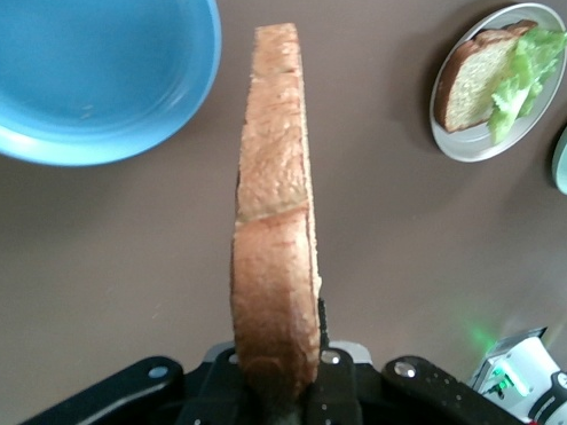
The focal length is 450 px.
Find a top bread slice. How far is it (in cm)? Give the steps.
Location: (475, 67)
Edges: (446, 130), (498, 30)
Size in the image = sqrt((498 - 446)**2 + (130 - 30)**2) = 113 px
Physical size ~ 11.7 cm
Distance = focal length * physical size / size in the image = 450 * 11.7 / 113 = 46.6 cm
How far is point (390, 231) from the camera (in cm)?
61.1
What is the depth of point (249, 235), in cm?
9.9
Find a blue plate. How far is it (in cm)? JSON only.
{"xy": [86, 24], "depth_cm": 32.1}
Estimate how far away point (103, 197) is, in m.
0.402
